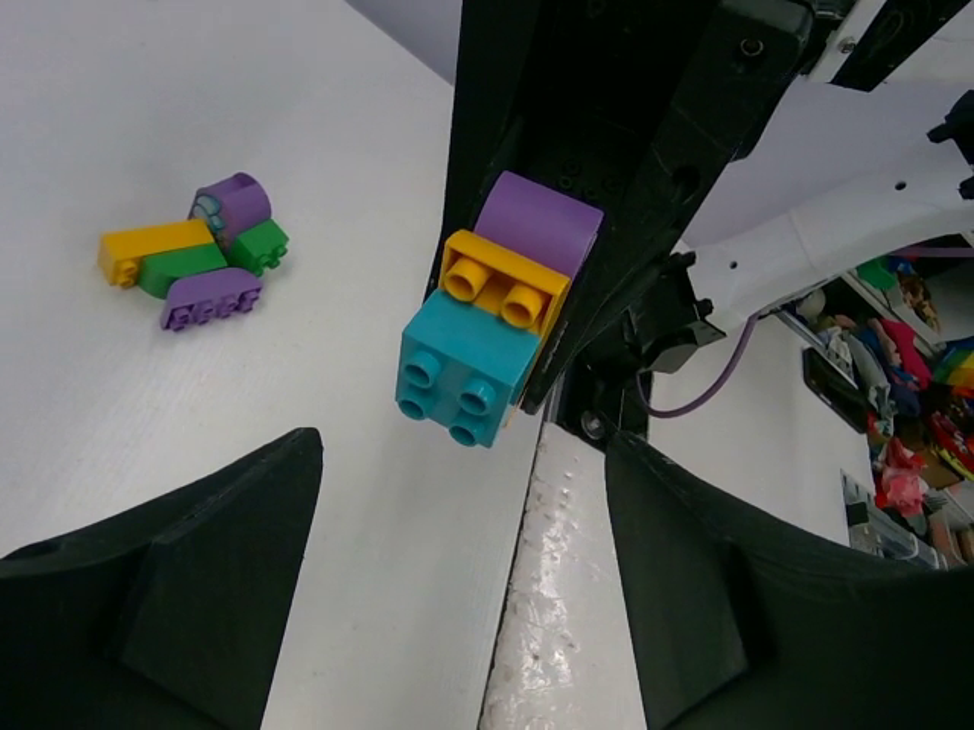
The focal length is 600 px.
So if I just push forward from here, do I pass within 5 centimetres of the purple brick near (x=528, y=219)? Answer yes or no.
Yes.
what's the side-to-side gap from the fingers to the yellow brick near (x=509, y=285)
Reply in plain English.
Seen from the wrist camera, the yellow brick near (x=509, y=285) is offset from the fingertips by 1.2 centimetres right.
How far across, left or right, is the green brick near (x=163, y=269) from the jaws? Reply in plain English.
Relative to the jaws, the side-to-side position of the green brick near (x=163, y=269) is 19.3 centimetres left.
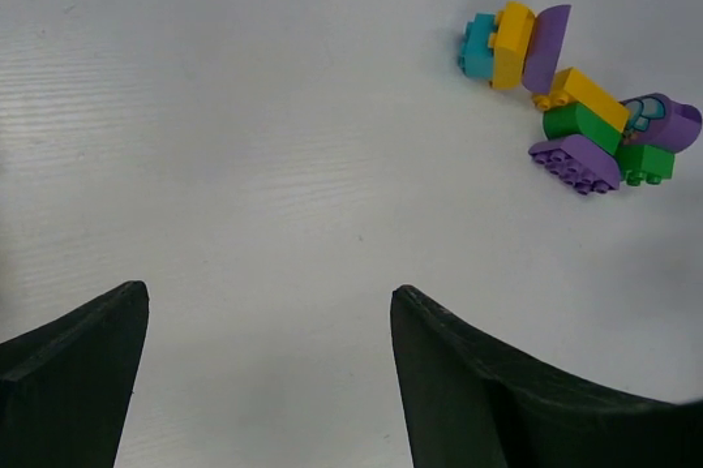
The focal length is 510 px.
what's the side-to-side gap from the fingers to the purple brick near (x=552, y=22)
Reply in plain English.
Seen from the wrist camera, the purple brick near (x=552, y=22) is offset from the fingertips by 17.2 centimetres right.
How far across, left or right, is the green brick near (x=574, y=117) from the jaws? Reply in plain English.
Relative to the jaws, the side-to-side position of the green brick near (x=574, y=117) is 21.3 centimetres right.
